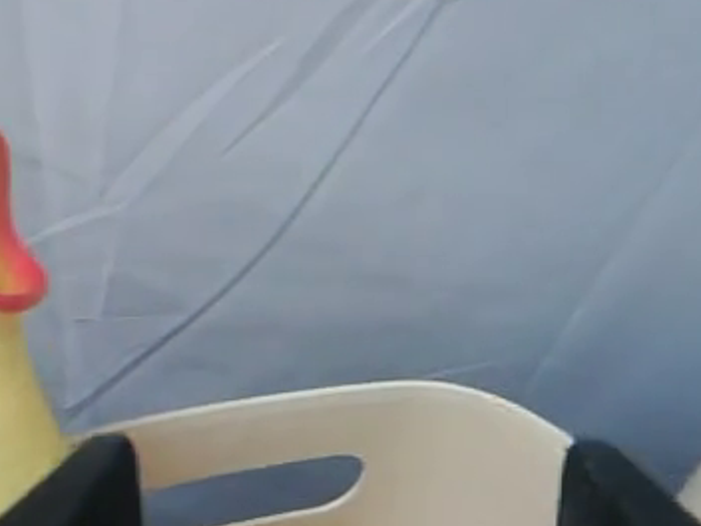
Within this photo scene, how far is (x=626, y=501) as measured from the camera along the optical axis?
9.9 centimetres

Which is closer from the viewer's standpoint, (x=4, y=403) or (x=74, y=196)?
(x=4, y=403)

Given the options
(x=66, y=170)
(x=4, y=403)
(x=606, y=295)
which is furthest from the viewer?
(x=606, y=295)

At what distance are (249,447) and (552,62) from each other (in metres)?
0.218

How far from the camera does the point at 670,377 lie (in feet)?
1.900

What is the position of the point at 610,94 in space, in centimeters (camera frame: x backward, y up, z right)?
(-41.5, 7.1, 11.0)

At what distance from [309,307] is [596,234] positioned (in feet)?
0.471

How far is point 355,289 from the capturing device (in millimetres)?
472

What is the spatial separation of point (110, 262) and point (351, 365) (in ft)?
0.476

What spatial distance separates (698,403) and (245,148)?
356mm

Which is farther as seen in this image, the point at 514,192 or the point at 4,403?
the point at 514,192

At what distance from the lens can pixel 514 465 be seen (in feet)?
0.924

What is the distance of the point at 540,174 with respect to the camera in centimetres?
44.0

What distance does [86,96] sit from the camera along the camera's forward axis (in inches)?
14.46

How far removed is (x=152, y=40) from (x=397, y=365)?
235 mm

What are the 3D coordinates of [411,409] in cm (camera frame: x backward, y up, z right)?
(-27.5, -4.1, 1.7)

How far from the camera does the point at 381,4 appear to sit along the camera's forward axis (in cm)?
36.1

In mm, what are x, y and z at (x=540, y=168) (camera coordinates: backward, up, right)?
(-437, 42, 85)

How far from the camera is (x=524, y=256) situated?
478 mm

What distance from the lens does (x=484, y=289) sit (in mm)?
491

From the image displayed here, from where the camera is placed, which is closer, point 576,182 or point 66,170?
point 66,170

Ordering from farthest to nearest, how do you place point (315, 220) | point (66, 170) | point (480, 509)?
1. point (315, 220)
2. point (66, 170)
3. point (480, 509)

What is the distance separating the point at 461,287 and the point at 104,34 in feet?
0.717
